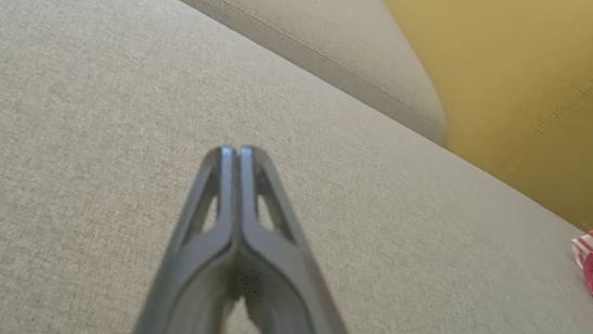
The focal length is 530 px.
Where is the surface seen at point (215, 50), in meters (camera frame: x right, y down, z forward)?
(-0.061, -0.088, 0.388)

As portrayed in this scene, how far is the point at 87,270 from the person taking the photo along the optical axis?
0.644 feet

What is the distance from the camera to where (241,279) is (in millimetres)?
78

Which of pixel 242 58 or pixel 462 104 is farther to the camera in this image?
pixel 462 104

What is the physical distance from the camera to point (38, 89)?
0.24 m

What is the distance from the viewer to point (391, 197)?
0.38 meters

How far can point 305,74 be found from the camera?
1.582 feet

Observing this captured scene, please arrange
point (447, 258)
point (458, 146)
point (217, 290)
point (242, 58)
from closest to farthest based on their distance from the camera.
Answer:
point (217, 290) → point (447, 258) → point (242, 58) → point (458, 146)

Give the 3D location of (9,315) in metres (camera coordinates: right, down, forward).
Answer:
(-0.094, 0.049, 0.169)

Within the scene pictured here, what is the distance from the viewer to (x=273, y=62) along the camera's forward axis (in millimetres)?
450

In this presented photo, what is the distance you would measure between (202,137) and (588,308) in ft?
1.14

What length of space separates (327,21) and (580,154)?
1.306 ft

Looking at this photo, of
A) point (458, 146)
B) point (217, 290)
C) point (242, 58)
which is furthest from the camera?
point (458, 146)

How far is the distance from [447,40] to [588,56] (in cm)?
27.0

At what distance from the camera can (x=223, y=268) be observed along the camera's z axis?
2.98 inches

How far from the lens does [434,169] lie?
18.91 inches

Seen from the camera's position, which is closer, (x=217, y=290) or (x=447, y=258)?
(x=217, y=290)

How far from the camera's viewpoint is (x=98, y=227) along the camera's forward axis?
210 millimetres

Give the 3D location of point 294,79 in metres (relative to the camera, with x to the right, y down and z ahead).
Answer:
(-0.002, -0.074, 0.446)

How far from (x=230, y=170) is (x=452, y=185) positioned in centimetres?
40.3

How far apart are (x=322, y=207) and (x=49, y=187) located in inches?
6.23

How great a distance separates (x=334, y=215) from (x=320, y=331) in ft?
0.82

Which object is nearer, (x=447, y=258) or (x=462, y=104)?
(x=447, y=258)
